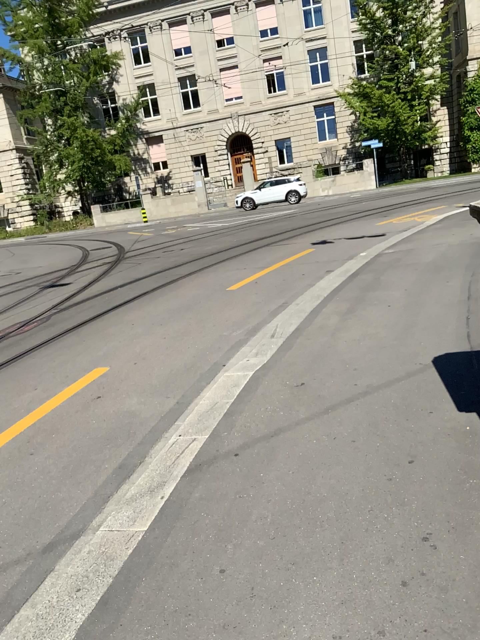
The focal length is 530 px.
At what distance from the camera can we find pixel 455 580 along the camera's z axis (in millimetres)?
1734

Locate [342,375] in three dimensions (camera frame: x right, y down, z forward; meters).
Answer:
(0.69, 0.39, 3.60)

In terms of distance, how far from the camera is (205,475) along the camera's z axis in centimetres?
265

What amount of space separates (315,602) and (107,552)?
92 cm

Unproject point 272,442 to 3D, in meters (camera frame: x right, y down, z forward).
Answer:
(0.17, 0.66, 2.83)

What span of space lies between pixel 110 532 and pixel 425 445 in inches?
59.2

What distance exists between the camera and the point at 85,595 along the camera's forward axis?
1978 millimetres

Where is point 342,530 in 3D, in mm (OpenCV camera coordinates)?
(394, 822, 2066)

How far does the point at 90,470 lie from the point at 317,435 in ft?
4.21

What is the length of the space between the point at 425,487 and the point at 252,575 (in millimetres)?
814

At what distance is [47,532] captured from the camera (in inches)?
100

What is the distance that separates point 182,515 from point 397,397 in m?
1.45

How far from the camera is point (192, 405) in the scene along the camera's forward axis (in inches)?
136

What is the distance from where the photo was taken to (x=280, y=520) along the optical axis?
2.19 meters

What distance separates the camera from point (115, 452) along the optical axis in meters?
3.08

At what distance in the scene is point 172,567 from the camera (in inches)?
80.0

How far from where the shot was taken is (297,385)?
11.6 ft
